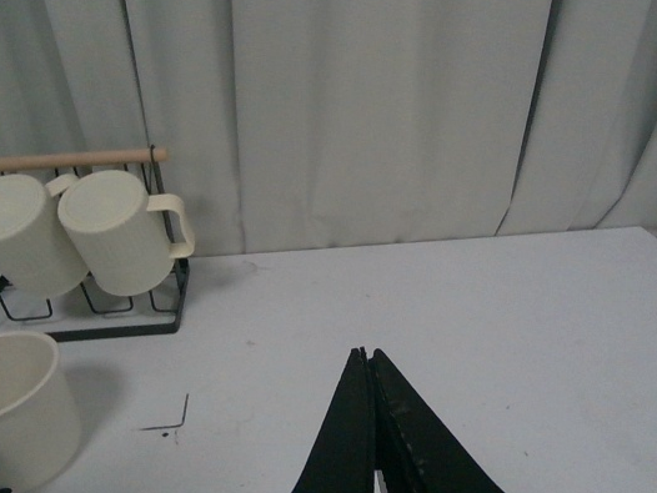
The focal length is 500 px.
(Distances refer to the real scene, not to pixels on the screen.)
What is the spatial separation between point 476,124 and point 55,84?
44.9 centimetres

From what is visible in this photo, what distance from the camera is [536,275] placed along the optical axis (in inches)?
24.01

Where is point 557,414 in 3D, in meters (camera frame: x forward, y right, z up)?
(0.426, 0.193, -0.143)

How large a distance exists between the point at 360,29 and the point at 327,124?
0.332ft

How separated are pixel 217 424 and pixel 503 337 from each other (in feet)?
0.964

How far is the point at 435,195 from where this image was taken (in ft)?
2.051

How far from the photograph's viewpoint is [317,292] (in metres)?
0.578

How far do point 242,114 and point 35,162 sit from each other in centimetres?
20.9

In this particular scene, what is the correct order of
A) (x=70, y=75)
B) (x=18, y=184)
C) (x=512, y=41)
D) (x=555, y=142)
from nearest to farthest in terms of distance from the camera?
1. (x=18, y=184)
2. (x=70, y=75)
3. (x=512, y=41)
4. (x=555, y=142)

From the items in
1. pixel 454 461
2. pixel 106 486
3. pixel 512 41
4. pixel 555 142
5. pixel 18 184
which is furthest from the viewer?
pixel 555 142

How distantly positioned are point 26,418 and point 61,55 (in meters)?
0.334

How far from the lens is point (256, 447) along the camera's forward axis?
395 mm

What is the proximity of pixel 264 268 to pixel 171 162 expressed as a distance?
171 millimetres

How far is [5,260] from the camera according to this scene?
41.6 centimetres

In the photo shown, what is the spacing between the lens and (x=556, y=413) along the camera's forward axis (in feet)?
1.402

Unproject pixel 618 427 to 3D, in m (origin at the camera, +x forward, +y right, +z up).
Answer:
(0.415, 0.238, -0.149)

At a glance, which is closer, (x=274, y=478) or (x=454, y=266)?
(x=274, y=478)

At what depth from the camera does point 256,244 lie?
0.641 metres

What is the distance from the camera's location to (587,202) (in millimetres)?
669

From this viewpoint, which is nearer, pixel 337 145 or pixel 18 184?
pixel 18 184

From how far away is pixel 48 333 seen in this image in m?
0.495

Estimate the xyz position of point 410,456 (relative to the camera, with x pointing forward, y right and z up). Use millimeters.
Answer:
(70, 11, -29)

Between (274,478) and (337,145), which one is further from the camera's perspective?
(337,145)
